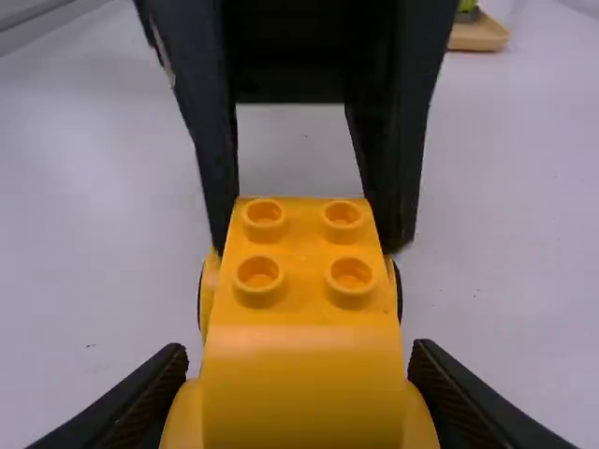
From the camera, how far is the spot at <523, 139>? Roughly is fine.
9 inches.

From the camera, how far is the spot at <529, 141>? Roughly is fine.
9 inches.

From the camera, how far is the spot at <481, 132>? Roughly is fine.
9 inches.

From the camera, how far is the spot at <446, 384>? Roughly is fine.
3 inches.

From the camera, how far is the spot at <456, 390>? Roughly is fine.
3 inches.

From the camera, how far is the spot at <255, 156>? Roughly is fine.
8 inches.

